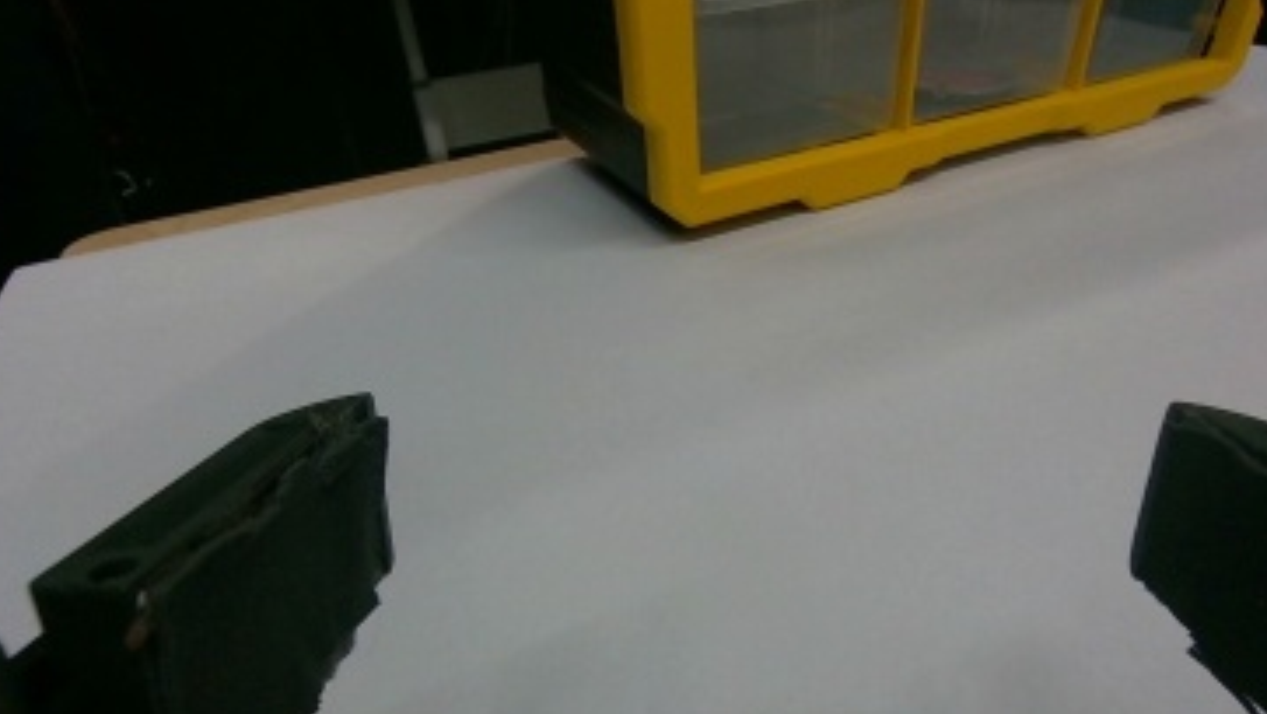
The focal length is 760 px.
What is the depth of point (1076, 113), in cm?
41.2
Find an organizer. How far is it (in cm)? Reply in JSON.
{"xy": [757, 92], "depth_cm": 32.9}
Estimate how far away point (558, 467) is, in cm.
22.1
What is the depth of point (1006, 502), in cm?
20.2
